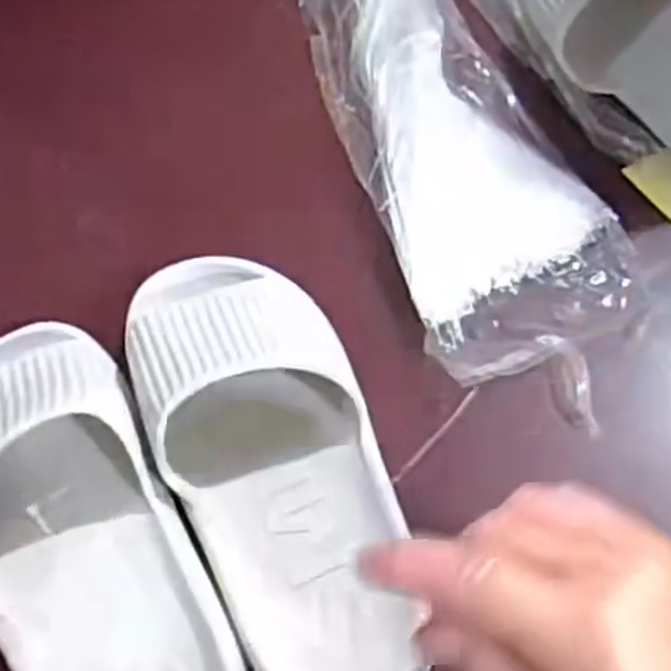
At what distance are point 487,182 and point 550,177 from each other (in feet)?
0.133

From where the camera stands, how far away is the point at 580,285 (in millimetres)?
509

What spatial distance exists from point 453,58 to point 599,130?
124 millimetres

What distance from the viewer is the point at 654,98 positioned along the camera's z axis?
0.558m

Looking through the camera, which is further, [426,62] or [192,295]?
[426,62]

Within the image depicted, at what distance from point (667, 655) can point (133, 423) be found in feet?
0.904

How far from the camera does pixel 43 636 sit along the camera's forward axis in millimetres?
411

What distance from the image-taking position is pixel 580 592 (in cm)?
24.7

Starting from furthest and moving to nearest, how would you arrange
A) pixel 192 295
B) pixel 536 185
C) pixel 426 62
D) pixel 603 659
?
pixel 426 62
pixel 536 185
pixel 192 295
pixel 603 659

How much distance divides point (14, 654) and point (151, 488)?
90mm

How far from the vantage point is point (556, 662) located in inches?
9.79

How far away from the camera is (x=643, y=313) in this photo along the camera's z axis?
49.7cm

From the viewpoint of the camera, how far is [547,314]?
50.3 cm

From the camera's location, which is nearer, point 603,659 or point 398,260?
point 603,659

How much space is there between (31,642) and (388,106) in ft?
1.231

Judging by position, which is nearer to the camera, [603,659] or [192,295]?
[603,659]

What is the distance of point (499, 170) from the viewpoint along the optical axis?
54.6 centimetres

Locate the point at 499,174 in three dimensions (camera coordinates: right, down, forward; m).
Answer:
(0.102, -0.100, 0.544)

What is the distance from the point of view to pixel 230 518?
0.434 m

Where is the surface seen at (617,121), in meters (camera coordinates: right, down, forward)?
(0.187, -0.142, 0.573)

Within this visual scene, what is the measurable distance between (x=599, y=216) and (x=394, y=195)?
124 mm

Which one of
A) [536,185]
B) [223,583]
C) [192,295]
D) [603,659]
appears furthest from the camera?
[536,185]

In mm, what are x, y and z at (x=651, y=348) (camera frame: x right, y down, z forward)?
(176, 7, 485)
